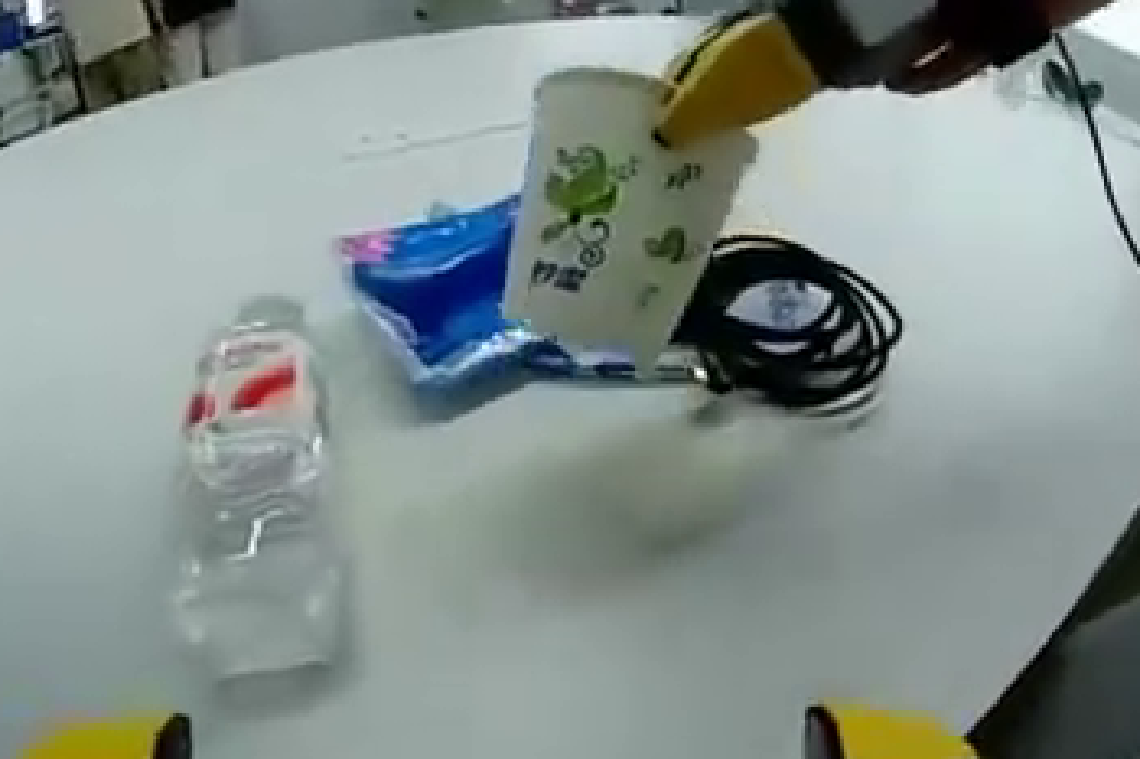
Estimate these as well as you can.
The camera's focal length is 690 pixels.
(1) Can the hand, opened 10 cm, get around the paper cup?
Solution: Yes
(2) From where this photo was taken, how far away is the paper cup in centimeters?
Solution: About 18.8 cm
